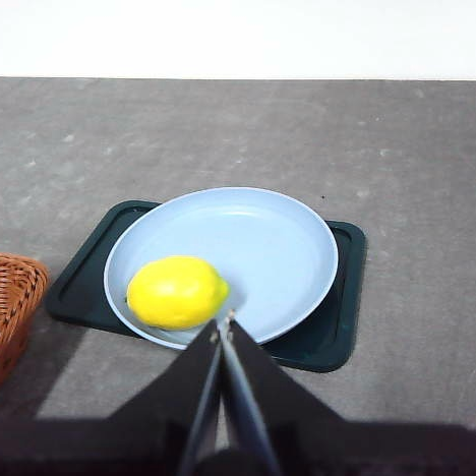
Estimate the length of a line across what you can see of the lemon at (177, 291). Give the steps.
True size ≈ 6.5 cm
Edge pixels: (145, 324), (206, 263)
Apparent size = √((206 − 145)² + (324 − 263)²) = 86 px
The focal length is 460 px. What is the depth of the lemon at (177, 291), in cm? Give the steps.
Depth = focal length × true size ÷ apparent size = 460 × 6.5 ÷ 86 = 34.8 cm
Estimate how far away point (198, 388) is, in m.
0.090
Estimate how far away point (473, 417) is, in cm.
29.8
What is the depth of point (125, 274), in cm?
40.8
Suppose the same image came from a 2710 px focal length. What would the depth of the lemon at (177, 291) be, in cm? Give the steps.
Depth = focal length × true size ÷ apparent size = 2710 × 6.5 ÷ 86 = 204.8 cm
